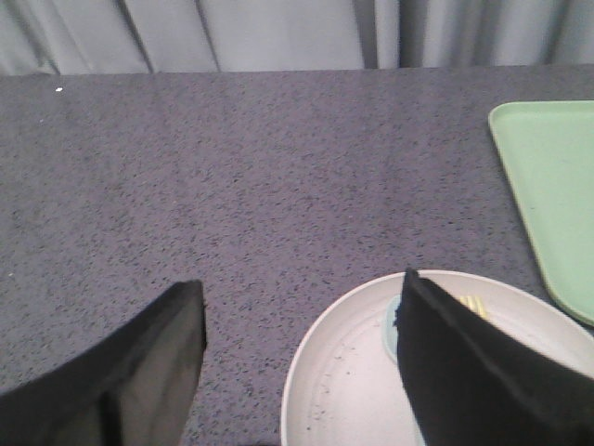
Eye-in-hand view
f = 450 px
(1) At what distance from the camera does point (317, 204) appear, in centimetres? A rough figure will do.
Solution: 41 cm
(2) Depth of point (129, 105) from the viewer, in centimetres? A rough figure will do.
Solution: 57 cm
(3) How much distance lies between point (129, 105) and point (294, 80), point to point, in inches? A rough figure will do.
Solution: 8 in
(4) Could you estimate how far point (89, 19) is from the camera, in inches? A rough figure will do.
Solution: 23 in
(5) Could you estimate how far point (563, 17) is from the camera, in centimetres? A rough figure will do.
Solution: 54 cm
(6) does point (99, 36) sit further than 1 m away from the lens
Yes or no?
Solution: no
